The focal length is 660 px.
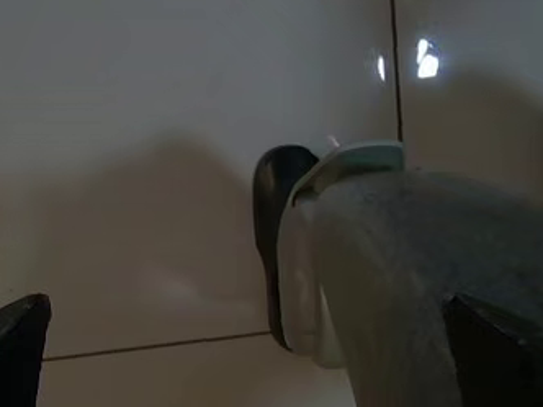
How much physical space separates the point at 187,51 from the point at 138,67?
0.04 m

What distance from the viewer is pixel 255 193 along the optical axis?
557 mm

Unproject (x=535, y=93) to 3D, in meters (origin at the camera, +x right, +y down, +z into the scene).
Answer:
(0.216, -0.089, 0.570)

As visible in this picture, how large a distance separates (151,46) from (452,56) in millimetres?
245

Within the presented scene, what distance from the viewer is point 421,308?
0.14 meters

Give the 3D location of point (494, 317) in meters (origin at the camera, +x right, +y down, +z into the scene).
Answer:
(0.033, 0.017, 0.100)

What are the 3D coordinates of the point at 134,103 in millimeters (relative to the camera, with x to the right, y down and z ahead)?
(-113, -82, 541)

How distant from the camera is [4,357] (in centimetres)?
8.5

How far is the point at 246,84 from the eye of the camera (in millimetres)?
548

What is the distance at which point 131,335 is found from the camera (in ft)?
1.87

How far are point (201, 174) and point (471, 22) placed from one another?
0.821 ft

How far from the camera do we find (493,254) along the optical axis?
0.516 ft

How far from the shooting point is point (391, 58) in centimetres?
55.7

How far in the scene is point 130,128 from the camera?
544 mm

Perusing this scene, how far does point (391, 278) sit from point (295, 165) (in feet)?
1.29

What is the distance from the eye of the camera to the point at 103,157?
0.55 meters

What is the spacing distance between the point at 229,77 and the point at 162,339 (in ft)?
0.77
